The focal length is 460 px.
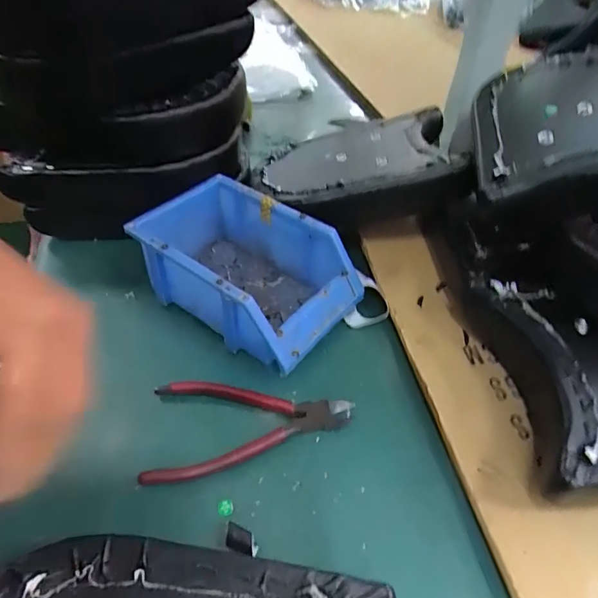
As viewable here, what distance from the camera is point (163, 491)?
314 millimetres

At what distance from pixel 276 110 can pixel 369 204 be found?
41.2 centimetres

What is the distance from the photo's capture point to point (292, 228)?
422mm

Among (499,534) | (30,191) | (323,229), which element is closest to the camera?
(499,534)

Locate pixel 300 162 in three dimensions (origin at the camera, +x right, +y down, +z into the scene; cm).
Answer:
(0.2, -15.9, 54.0)

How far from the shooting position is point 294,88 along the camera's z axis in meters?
0.772

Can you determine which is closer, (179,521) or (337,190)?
(179,521)

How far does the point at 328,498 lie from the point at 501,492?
115 mm

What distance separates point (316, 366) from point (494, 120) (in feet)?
0.855

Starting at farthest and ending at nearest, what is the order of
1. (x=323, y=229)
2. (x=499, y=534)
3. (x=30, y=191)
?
1. (x=30, y=191)
2. (x=323, y=229)
3. (x=499, y=534)

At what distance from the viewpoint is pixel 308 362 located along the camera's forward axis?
0.393 m

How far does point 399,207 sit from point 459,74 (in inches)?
10.05

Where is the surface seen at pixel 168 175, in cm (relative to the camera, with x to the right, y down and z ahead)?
(-12.1, -11.4, 43.0)

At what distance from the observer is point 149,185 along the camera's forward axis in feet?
1.427

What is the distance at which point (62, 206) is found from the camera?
0.451m

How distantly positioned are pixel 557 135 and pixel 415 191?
0.391 ft

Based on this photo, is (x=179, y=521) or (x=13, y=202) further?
(x=13, y=202)

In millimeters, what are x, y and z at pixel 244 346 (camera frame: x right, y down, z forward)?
(-46, 40, 393)

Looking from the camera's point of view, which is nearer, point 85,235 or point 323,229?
point 323,229

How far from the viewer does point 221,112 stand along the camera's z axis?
1.432 ft

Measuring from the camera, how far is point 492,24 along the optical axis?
0.524 metres

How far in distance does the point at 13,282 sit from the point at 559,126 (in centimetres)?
40.9

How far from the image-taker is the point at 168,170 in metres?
0.428
